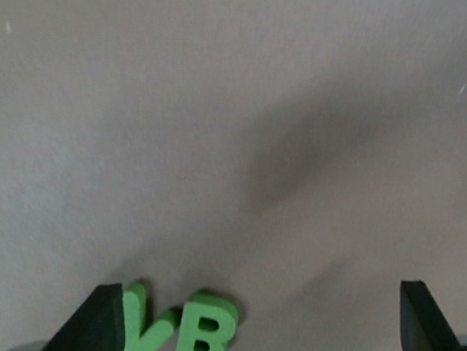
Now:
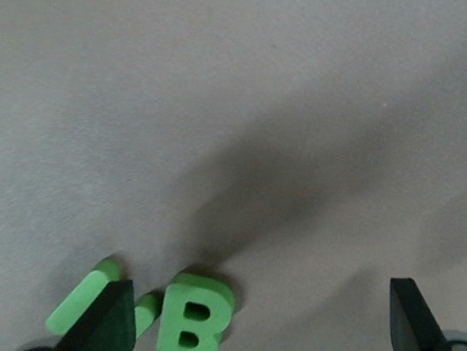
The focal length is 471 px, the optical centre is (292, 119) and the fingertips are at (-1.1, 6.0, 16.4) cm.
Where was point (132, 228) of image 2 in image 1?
[157, 249]
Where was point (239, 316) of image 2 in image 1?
[242, 328]
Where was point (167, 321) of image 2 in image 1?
[185, 331]
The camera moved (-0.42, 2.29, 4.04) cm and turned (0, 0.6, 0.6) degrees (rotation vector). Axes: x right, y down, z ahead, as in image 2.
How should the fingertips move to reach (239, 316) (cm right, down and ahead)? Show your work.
Match in image 1: (242, 328)
Lens distortion: small
With the camera's turn undone = (242, 328) rotated by (0, -0.6, -0.6) degrees = (239, 329)
Disparity in y = 329 − 316 = 13 px
Pixels from centre = 329 − 119 = 210 px
Depth = (focal length × move down − pixels from centre × move ahead) ÷ disparity = (471 × 2.29 − 210 × 4.04) ÷ 13 = (1078.59 − 848.4) ÷ 13 = 230.19 ÷ 13 = 17.7 cm
Right of the camera = (x − centre x) × depth ÷ focal length = (239 − 292) × 17.7 ÷ 471 = -2.0 cm
Down from the camera = (y − centre y) × depth ÷ focal length = (316 − 119) × 17.7 ÷ 471 = 7.4 cm
Offset = (right, down, depth) − fingertips = (-2.0, 7.4, 17.7) − (-1.1, 6.0, 16.4) = (-0.9, 1.4, 1.3) cm
Between the fingers? maybe
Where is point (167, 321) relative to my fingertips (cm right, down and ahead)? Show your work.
Match in image 1: (185, 331)
Lens distortion: small
With the camera's turn undone = (185, 331) rotated by (0, -0.6, -0.6) degrees = (182, 333)
Disparity in x = 182 − 167 = 15 px
Pixels from centre = 182 − 292 = -110 px
Depth = (focal length × move right − pixels from centre × move ahead) ÷ disparity = (471 × (-0.42) − (-110) × 4.04) ÷ 15 = (-197.82 − (-444.4)) ÷ 15 = 246.58 ÷ 15 = 16.4 cm
Right of the camera = (x − centre x) × depth ÷ focal length = (167 − 292) × 16.4 ÷ 471 = -4.4 cm
Down from the camera = (y − centre y) × depth ÷ focal length = (321 − 119) × 16.4 ÷ 471 = 7.0 cm
Offset = (right, down, depth) − fingertips = (-4.4, 7.0, 16.4) − (-1.1, 6.0, 16.4) = (-3.3, 1.0, 0.0) cm
Between the fingers? maybe
